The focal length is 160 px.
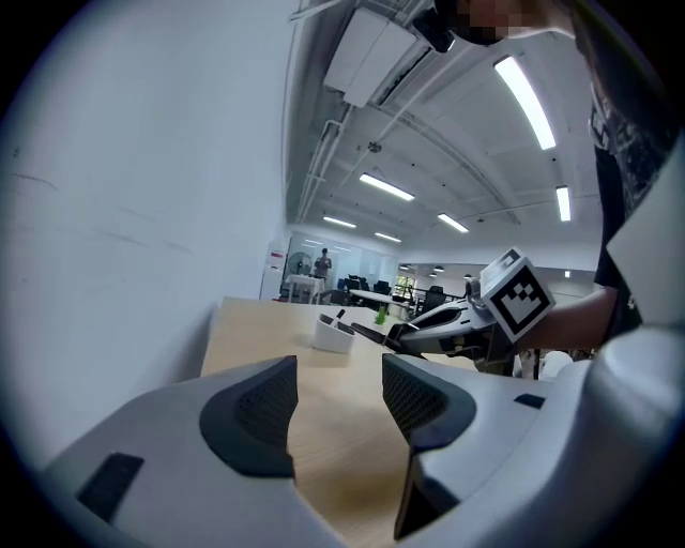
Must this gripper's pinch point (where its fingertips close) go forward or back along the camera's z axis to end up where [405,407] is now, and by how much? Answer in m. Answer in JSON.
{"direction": "back", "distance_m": 0.042}

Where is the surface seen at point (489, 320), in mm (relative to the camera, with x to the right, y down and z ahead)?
(164, 51, 139)

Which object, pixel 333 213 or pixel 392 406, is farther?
pixel 333 213

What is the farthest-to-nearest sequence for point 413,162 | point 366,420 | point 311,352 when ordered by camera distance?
point 413,162
point 311,352
point 366,420

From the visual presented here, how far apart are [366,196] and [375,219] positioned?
3.301 feet

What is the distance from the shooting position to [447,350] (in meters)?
0.171

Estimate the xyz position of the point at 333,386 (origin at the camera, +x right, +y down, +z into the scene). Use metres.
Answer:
(-0.016, 0.230, 0.294)

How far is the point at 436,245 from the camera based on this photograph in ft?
16.320

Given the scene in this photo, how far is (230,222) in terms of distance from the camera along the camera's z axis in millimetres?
741

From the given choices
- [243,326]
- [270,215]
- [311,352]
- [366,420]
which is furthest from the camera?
[270,215]

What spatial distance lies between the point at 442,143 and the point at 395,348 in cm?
323.3

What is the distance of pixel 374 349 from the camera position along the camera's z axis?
0.517 m

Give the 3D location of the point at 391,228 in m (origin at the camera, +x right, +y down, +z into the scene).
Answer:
(1.773, -1.661, 5.516)

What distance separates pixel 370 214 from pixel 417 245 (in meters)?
2.006

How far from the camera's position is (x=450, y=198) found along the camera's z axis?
3.707 metres

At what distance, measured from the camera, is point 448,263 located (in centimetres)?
458.6

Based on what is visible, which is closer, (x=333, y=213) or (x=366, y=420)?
(x=366, y=420)

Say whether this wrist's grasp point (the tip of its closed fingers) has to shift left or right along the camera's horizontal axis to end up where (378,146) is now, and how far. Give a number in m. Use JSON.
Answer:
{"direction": "right", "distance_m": 0.517}

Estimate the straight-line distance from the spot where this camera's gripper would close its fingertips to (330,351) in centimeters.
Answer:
38.2

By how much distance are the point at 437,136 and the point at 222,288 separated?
10.736 feet

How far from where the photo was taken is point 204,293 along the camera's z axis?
58.3cm

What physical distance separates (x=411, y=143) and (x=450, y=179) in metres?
1.338

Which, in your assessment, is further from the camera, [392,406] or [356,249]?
[356,249]

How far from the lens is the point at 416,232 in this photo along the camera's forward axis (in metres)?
5.504

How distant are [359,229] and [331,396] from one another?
5.575m

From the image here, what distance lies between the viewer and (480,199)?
3193mm

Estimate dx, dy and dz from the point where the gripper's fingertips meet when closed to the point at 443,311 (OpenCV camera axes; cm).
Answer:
(15.0, 0.4, 11.3)
